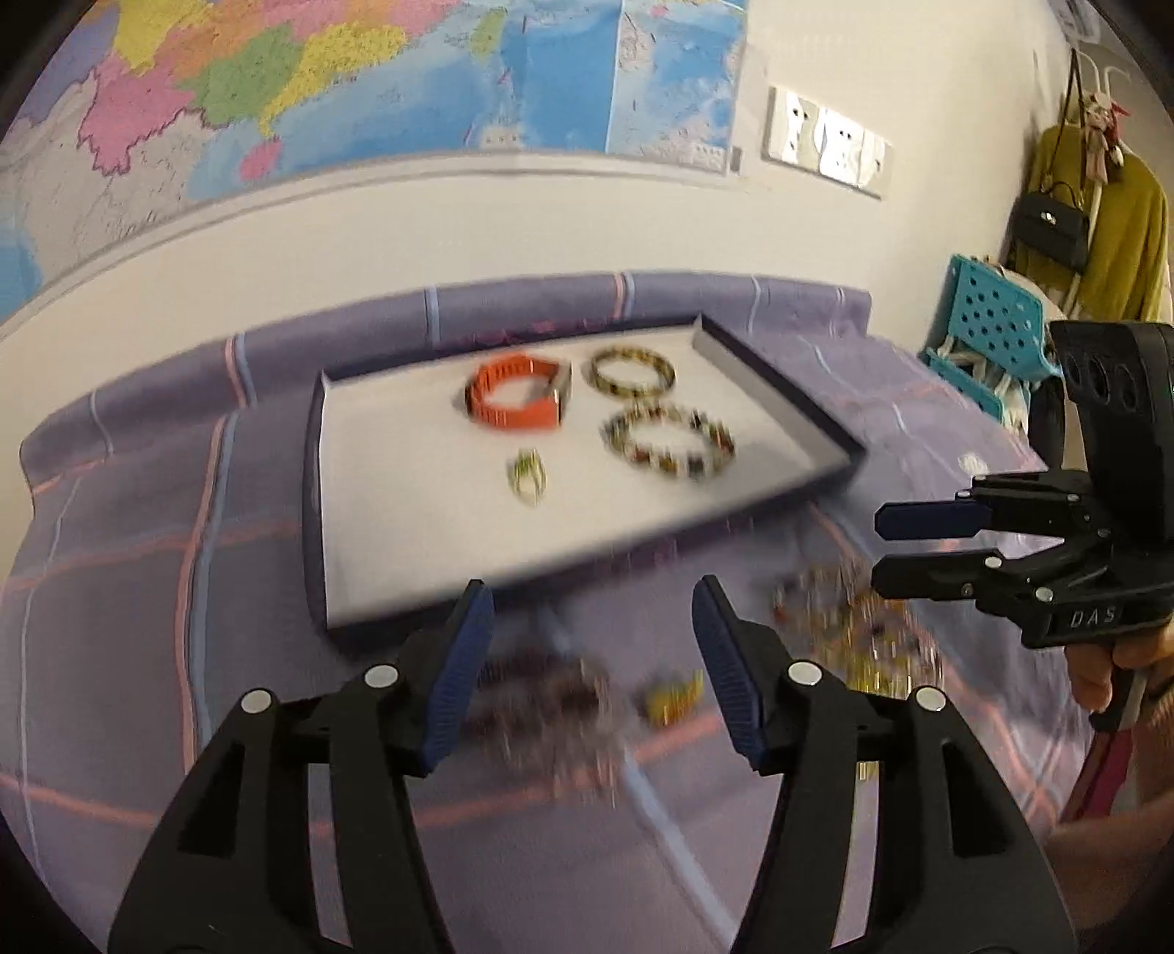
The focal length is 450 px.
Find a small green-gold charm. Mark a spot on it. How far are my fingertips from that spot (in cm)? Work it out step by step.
Where the fingertips would meet: at (590, 591), depth: about 13.1 cm
Small green-gold charm: at (527, 472), depth: about 23.4 cm
Ahead = object depth - fingertip depth = 23.4 - 13.1 = 10.3 cm
Right of the fingertips: about -3.2 cm
Down from the fingertips: about -3.5 cm
Distance = sqrt(ahead^2 + right^2 + down^2) = sqrt(10.3^2 + (-3.2)^2 + (-3.5)^2) = 11.3 cm
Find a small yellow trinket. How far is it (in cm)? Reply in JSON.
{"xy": [673, 696], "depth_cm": 14.8}
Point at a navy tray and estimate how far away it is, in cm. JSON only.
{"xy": [315, 514], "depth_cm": 17.1}
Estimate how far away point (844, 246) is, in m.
0.476
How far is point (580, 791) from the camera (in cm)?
12.6
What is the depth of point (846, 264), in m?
0.497
